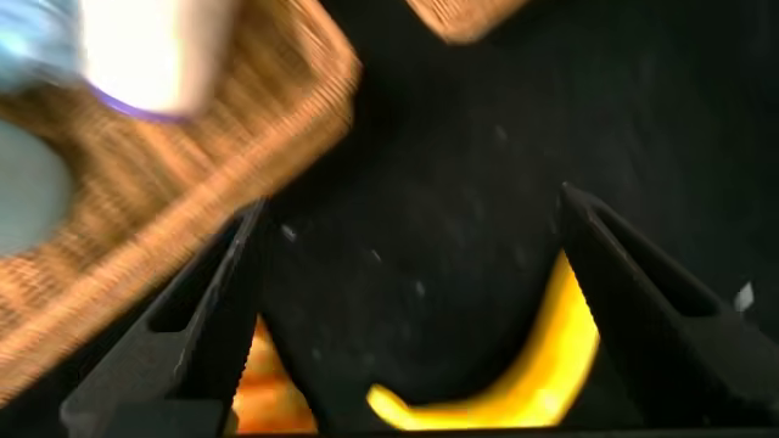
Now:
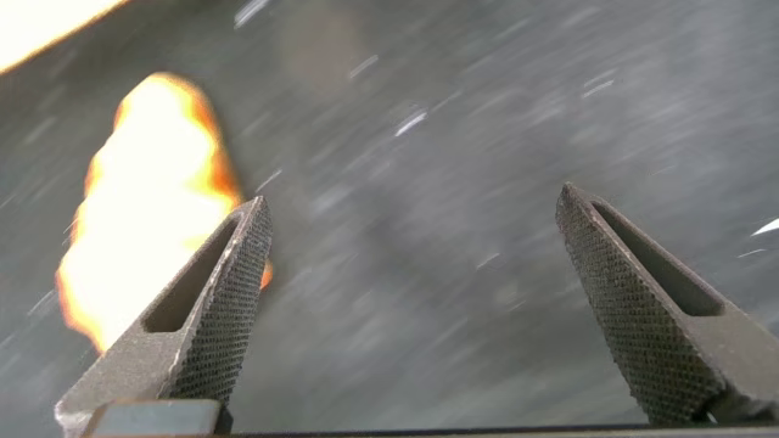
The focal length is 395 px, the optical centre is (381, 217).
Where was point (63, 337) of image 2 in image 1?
out of view
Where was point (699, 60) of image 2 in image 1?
[617, 196]
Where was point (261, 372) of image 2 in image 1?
out of view
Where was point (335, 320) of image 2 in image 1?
out of view
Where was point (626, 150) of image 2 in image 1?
hidden
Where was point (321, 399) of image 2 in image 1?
out of view
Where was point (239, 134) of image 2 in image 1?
[286, 330]
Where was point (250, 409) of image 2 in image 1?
out of view
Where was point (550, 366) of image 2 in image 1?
out of view
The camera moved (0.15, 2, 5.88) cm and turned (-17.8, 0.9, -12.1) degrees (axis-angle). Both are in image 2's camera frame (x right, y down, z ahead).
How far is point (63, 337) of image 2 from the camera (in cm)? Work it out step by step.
Same point in image 1: out of view, so can't triangulate
Depth by eye ~ 21.2 cm
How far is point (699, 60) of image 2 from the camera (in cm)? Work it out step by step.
Same point in image 1: (617, 196)
Lens distortion: small
Without the rotation = (617, 196) rotated by (17.8, -0.9, 12.1) degrees = (632, 122)
Disparity in x = 632 - 699 = -67 px
Pixels from centre = 632 - 381 = 251 px
Depth = (focal length * move right - pixels from centre * move ahead) / disparity = (395 * 0.15 - 251 * 5.88) / (-67) = (59.25 - 1475.88) / (-67) = -1416.63 / (-67) = 21.1 cm
